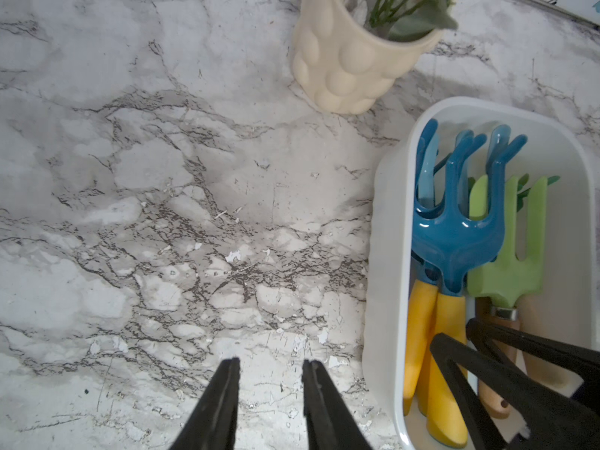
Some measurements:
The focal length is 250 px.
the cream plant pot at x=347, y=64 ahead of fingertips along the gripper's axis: 13.9cm
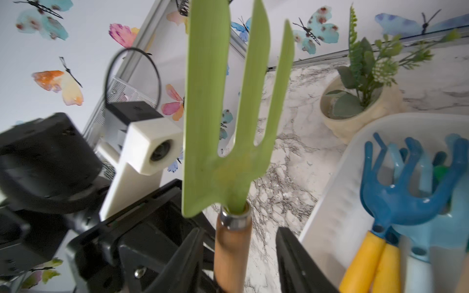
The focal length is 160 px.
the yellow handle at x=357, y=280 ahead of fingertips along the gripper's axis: 4.2cm
